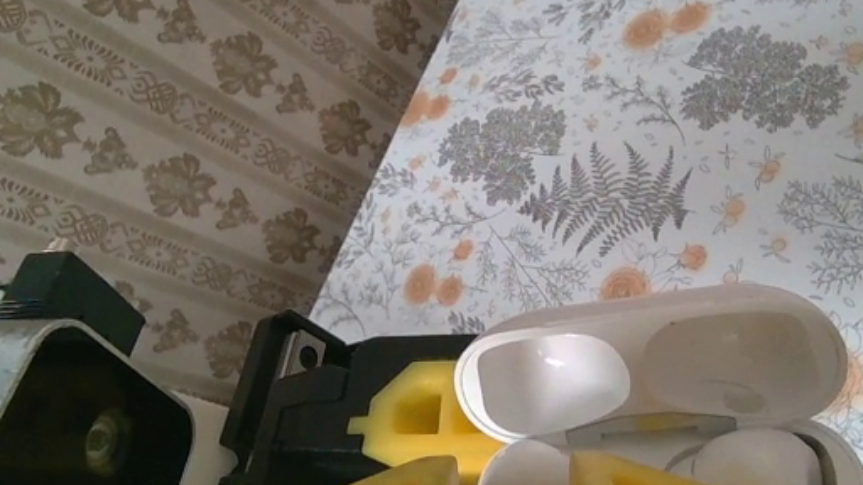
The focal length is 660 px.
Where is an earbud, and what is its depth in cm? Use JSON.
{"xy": [765, 465], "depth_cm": 9.0}
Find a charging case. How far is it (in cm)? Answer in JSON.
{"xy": [645, 377], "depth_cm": 10.1}
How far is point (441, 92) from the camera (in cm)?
71.9
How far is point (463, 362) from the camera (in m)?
0.11
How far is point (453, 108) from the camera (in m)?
0.69
